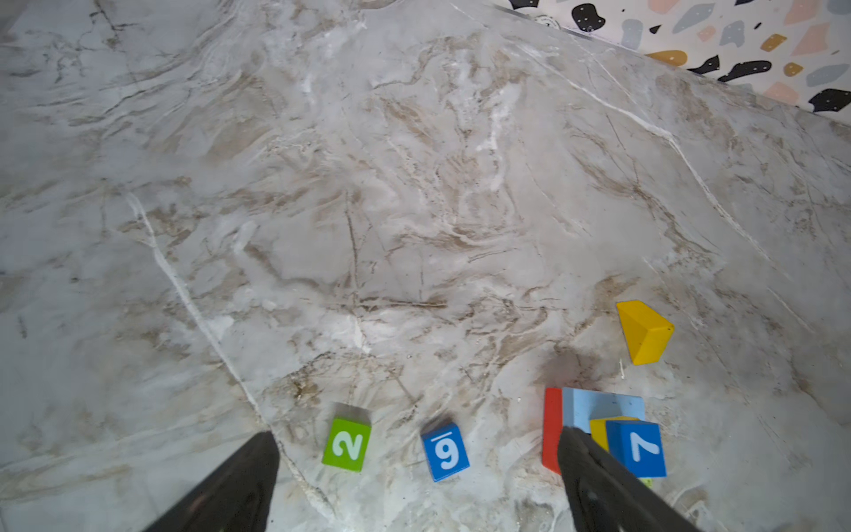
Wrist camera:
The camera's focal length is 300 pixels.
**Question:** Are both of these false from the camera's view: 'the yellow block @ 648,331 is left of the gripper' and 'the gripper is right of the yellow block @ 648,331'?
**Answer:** yes

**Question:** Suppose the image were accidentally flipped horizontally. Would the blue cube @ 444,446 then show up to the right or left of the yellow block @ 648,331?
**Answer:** right

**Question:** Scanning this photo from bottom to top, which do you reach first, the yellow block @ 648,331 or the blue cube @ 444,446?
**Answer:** the blue cube

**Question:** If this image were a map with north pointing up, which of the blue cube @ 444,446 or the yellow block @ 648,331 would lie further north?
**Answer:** the yellow block

